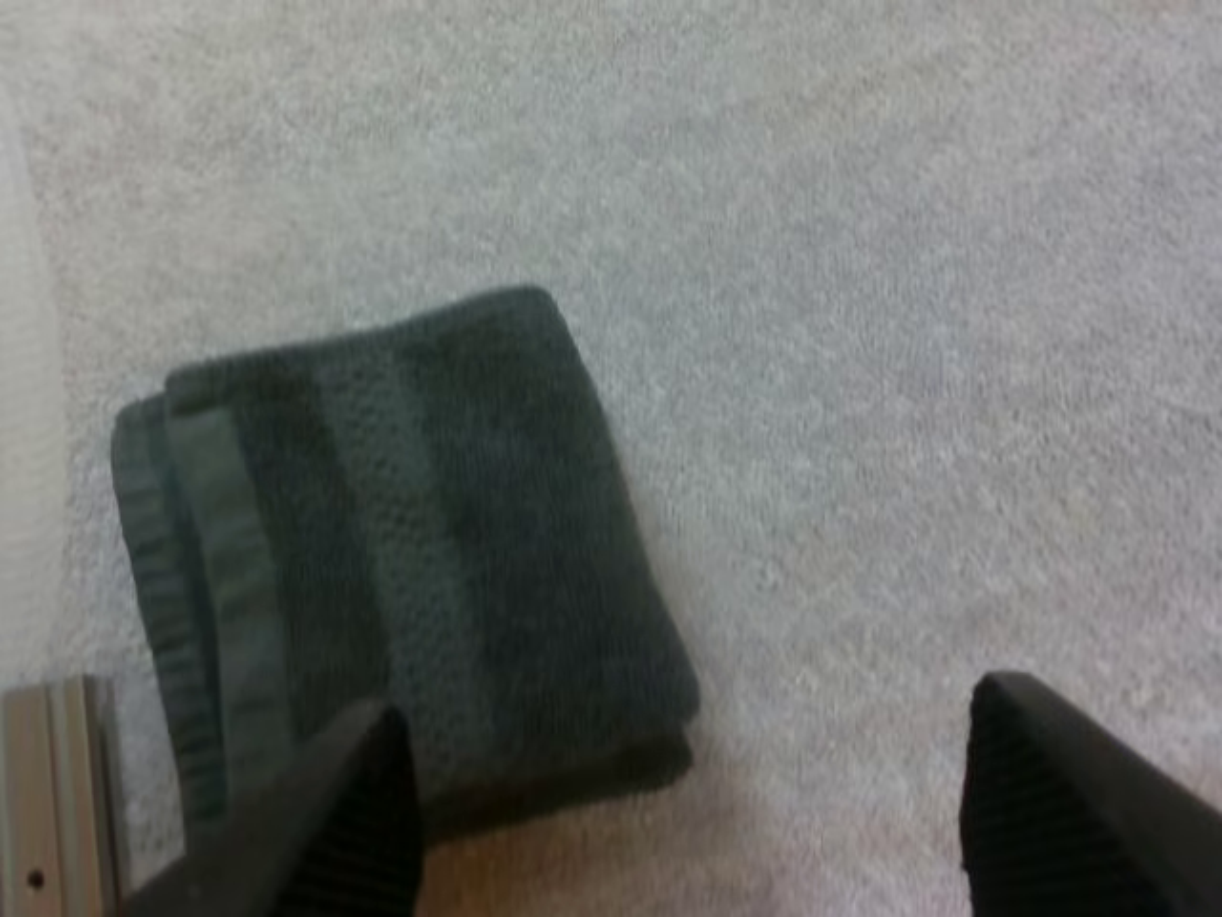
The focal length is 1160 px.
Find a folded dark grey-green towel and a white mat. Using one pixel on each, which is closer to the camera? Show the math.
Folded dark grey-green towel: pixel (400, 553), depth: about 32.7 cm
White mat: pixel (919, 287), depth: about 37.3 cm
Compare the depths: 32.7 < 37.3
Answer: folded dark grey-green towel
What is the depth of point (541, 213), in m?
0.39
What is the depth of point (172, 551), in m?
0.34
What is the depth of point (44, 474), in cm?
38.7
